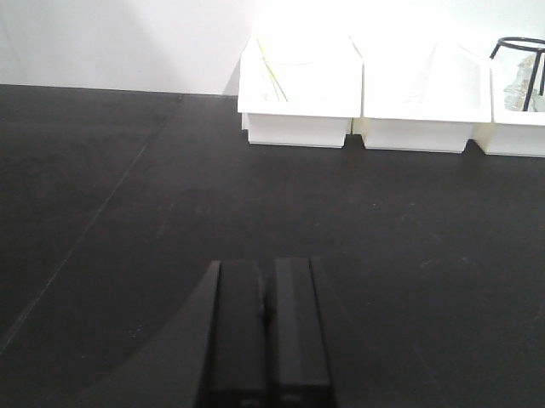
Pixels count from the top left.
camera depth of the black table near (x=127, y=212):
42 centimetres
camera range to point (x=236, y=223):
41 centimetres
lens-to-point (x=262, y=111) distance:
53 centimetres
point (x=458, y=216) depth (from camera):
43 centimetres
